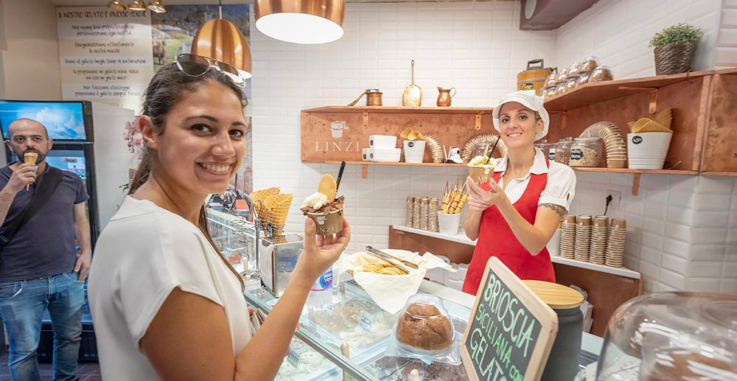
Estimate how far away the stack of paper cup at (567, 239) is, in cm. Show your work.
Opposite edges: (569, 214), (566, 258)
Real span ~ 39.4 cm
Span in the image = sqrt((569 - 566)**2 + (258 - 214)**2) = 44 px
Focal length ~ 340 px
Distance from the camera = focal length * real span / span in the image = 340 * 39.4 / 44 = 304.5 cm
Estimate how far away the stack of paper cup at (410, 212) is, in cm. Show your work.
Opposite edges: (410, 196), (408, 226)
Real span ~ 38.0 cm
Span in the image = sqrt((410 - 408)**2 + (226 - 196)**2) = 30 px
Distance from the camera = focal length * real span / span in the image = 340 * 38.0 / 30 = 430.7 cm
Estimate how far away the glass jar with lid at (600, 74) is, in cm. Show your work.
Opposite edges: (588, 78), (613, 76)
Real span ~ 19.0 cm
Span in the image = sqrt((613 - 588)**2 + (78 - 76)**2) = 25 px
Distance from the camera = focal length * real span / span in the image = 340 * 19.0 / 25 = 258.4 cm
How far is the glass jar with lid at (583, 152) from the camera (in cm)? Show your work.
Opposite edges: (569, 152), (603, 152)
Real span ~ 26.7 cm
Span in the image = 603 - 569 = 34 px
Distance from the camera = focal length * real span / span in the image = 340 * 26.7 / 34 = 267.0 cm
